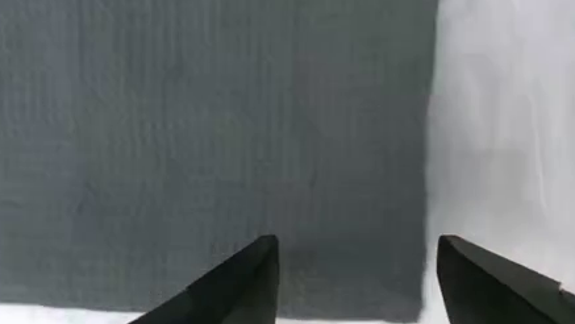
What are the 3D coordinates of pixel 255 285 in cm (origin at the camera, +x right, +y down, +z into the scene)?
(-0.6, 2.3, 8.0)

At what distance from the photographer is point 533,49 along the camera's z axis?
0.399 feet

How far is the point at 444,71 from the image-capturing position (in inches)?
4.95

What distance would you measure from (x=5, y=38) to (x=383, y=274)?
13.8cm

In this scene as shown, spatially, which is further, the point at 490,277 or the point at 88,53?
the point at 88,53

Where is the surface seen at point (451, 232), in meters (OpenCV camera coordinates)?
(0.052, 0.022, 0.131)

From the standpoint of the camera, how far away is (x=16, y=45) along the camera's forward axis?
138mm

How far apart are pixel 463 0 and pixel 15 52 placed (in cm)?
13.6

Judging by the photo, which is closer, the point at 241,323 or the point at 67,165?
the point at 241,323

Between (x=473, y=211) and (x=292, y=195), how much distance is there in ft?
0.187

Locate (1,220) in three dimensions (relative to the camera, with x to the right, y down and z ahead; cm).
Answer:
(-9.2, 1.9, 14.4)

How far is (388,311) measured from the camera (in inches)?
5.32

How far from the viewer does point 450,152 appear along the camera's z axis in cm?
12.8

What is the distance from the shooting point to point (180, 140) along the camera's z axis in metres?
0.135

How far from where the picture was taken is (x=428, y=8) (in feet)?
0.405

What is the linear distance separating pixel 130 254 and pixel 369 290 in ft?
0.254

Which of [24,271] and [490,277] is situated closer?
[490,277]

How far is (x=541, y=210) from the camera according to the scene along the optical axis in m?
0.127

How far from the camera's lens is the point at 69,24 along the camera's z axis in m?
0.135

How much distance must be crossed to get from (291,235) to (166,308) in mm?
69
